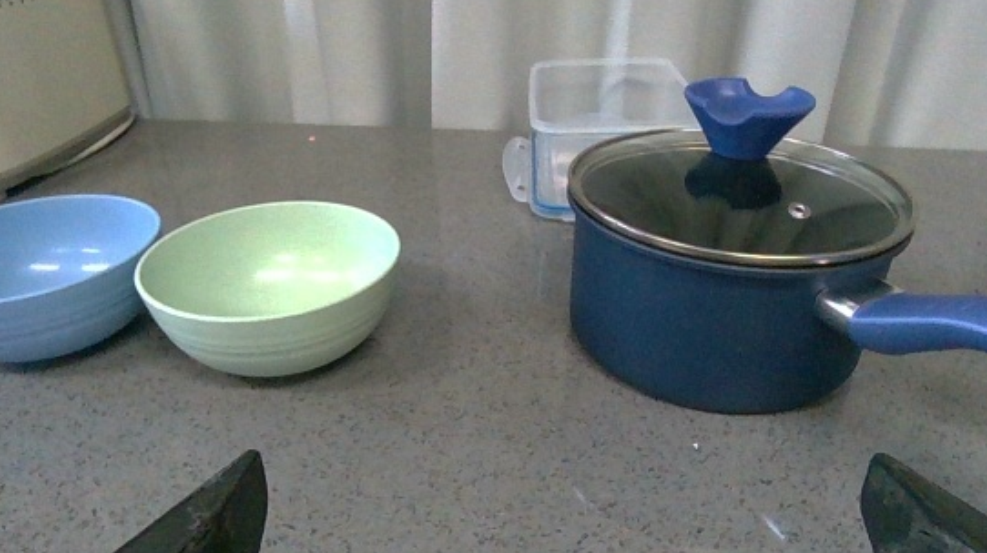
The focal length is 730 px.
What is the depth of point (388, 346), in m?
0.405
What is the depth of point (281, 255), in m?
0.435
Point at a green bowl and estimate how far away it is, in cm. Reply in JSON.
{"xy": [268, 290], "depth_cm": 43.0}
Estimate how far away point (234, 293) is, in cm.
42.0
